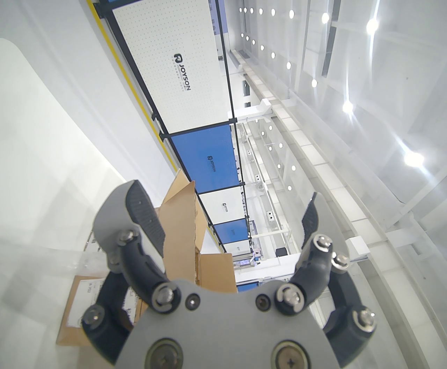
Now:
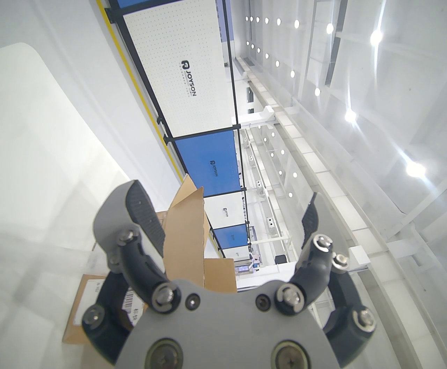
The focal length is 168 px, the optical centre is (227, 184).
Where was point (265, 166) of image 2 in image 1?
[263, 160]
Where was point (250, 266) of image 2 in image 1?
[251, 260]
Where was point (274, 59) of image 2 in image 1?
[269, 51]
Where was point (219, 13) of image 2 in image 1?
[211, 4]
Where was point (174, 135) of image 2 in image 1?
[169, 131]
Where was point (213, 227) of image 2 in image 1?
[213, 222]
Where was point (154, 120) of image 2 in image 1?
[149, 116]
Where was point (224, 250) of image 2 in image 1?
[225, 245]
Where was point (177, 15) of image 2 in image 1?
[167, 7]
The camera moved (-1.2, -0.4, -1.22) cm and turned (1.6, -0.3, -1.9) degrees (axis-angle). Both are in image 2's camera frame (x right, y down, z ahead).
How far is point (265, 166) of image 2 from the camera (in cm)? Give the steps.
Match in image 1: (263, 160)
Lens distortion: small
Without the rotation = (263, 160) rotated by (-1.6, 0.3, 1.9) degrees = (264, 166)
Shift in x = 264 − 265 = -1 px, too small to triangulate
Estimated depth ≈ 799.3 cm
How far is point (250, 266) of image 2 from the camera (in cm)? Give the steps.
Match in image 1: (251, 260)
Lens distortion: small
Without the rotation = (251, 260) rotated by (-1.6, 0.3, 1.9) degrees = (250, 267)
Shift in y = 267 − 266 = 1 px, too small to triangulate
Estimated depth ≈ 600.6 cm
